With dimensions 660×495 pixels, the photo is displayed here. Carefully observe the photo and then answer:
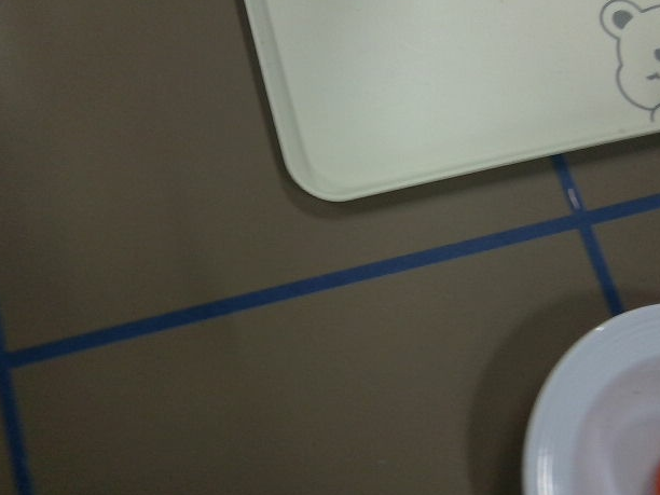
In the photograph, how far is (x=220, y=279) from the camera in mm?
328

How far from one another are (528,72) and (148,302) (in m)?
0.310

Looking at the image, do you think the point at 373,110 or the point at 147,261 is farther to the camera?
the point at 373,110

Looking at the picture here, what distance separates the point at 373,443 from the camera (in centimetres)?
30.8

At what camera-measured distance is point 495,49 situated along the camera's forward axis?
367 millimetres

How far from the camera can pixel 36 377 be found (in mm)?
312

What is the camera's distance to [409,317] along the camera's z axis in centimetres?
32.5

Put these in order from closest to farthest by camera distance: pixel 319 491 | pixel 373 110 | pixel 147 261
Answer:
pixel 319 491, pixel 147 261, pixel 373 110

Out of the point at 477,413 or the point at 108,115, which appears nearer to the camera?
the point at 477,413

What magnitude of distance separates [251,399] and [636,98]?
0.340 m

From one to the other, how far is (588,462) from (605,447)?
0.015m

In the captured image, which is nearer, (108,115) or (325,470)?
(325,470)

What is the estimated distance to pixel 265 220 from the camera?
336mm

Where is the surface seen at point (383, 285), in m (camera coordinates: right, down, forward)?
(0.035, 0.025, 0.330)

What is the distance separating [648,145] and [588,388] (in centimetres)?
18.5

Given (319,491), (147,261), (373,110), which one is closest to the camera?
(319,491)

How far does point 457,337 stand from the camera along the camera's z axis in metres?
0.323

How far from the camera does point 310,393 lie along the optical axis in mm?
314

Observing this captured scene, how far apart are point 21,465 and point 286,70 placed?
1.003 ft

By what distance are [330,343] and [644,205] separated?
0.774 ft

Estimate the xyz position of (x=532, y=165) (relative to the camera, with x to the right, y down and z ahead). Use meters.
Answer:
(0.140, -0.057, 0.350)

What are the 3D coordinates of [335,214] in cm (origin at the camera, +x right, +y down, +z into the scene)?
(0.4, -2.3, 33.8)

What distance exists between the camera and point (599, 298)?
0.331 meters
